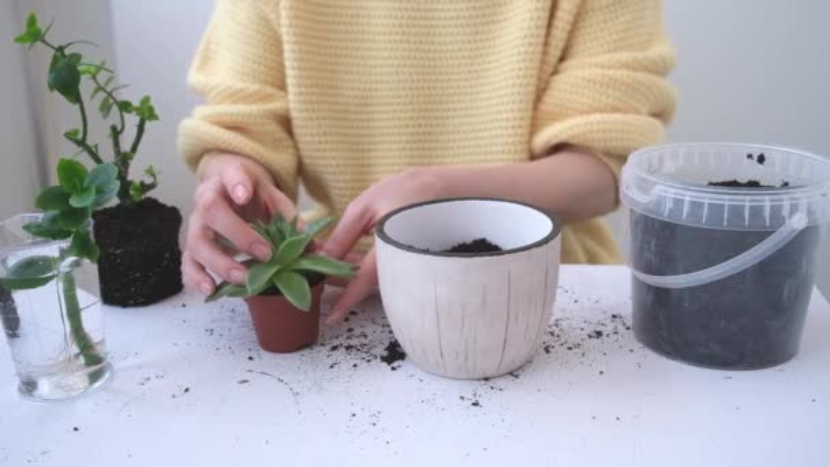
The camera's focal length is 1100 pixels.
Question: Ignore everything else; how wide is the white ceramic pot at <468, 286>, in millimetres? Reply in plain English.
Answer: About 151 mm across.

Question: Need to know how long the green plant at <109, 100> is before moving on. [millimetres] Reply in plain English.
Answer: My estimate is 199 mm.

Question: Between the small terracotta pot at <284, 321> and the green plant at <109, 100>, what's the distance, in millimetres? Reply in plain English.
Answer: It's about 299 mm.

